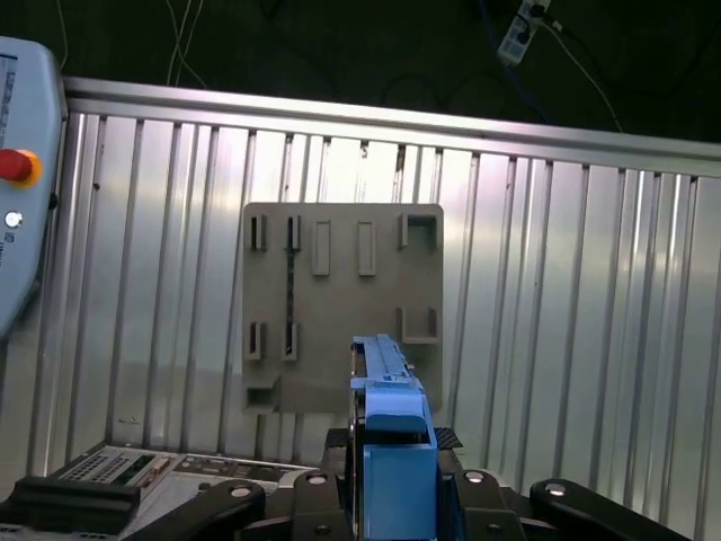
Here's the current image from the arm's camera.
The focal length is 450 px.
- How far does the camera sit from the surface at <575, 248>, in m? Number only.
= 0.475
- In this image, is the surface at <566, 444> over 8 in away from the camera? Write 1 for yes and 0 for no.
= 1
